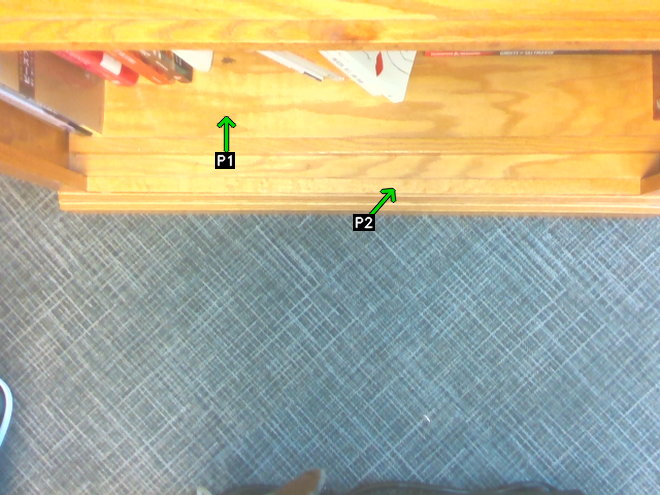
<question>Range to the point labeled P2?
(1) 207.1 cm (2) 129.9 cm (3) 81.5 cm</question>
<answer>(3)</answer>
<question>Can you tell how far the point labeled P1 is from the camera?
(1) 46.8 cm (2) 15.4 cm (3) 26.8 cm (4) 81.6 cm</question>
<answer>(4)</answer>
